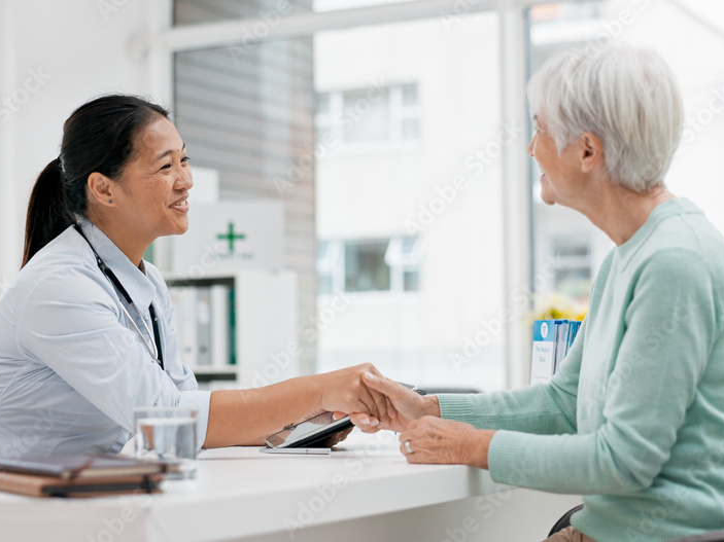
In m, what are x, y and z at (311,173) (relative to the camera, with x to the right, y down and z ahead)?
(-0.27, -0.52, 5.06)

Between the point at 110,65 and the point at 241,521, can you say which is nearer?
the point at 241,521

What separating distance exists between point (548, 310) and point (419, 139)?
1.29 meters

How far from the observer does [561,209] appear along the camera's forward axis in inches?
176

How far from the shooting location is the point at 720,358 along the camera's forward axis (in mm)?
1301

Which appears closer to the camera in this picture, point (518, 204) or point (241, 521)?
point (241, 521)

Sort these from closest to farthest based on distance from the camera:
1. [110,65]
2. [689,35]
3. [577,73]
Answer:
[577,73] → [689,35] → [110,65]

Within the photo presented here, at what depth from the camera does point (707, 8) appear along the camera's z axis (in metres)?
4.26

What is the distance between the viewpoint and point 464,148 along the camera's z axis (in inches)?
183

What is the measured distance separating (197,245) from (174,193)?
2.54 meters

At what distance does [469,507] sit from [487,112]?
10.3ft

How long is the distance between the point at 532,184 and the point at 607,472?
340 cm

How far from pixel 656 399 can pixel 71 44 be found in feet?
14.2

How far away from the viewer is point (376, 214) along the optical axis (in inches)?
192

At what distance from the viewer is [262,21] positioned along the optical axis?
5.14 metres

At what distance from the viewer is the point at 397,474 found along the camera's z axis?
4.30ft

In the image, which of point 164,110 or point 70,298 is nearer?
point 70,298

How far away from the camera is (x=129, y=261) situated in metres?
1.93

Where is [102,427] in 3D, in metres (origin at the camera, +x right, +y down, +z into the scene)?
(-0.47, 0.28, 1.73)

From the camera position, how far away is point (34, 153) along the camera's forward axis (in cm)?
472

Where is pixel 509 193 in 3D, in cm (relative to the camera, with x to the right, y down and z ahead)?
(71, -37, 452)

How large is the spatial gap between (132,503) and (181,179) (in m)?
1.15

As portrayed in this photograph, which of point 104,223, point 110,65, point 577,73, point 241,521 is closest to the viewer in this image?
point 241,521
